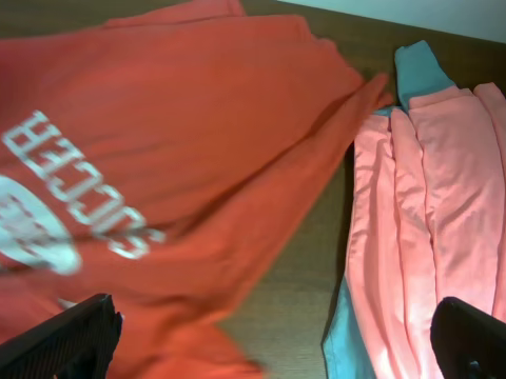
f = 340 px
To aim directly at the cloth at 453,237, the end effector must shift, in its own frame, down.
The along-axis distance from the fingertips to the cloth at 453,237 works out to 29.4 centimeters.
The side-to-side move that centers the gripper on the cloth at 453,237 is 22.4 centimeters to the right.
